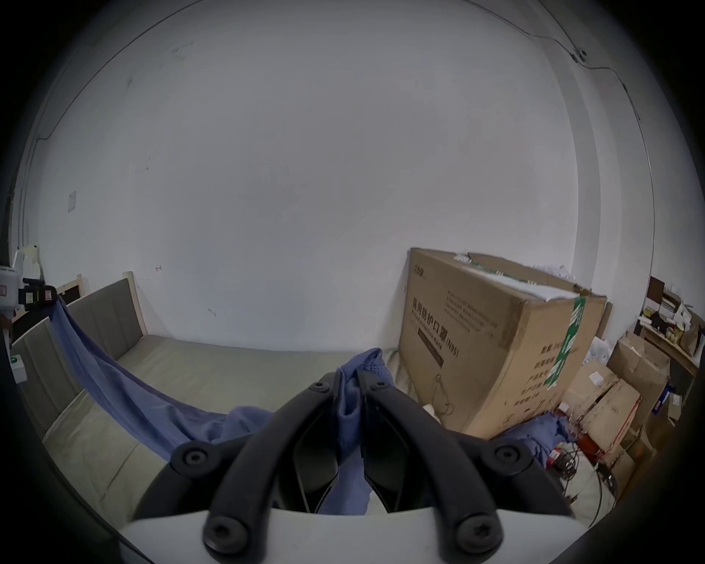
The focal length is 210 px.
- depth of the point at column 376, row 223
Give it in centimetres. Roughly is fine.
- 81 centimetres.
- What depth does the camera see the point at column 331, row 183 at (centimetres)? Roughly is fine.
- 75 centimetres.
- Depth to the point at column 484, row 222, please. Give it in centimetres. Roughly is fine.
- 83 centimetres.
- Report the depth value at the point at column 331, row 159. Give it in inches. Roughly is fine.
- 28 inches.
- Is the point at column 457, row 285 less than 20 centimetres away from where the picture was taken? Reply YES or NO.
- NO.
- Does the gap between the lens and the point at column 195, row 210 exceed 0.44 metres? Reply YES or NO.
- YES.
